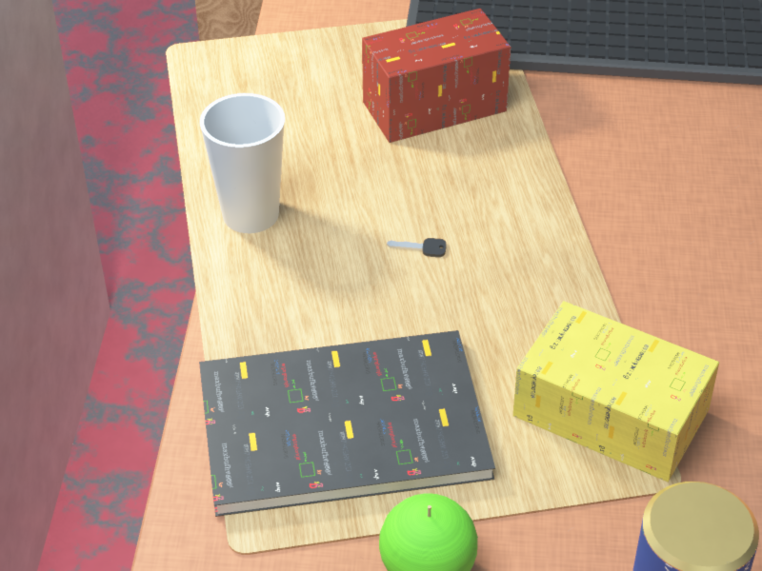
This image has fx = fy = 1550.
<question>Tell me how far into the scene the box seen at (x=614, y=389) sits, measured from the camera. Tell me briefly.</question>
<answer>Close to 1.14 m.</answer>
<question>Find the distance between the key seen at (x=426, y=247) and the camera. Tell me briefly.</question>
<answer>Close to 1.32 m.</answer>
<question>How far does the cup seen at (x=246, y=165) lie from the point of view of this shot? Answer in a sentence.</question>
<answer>The camera is 1.28 m from the cup seen at (x=246, y=165).</answer>
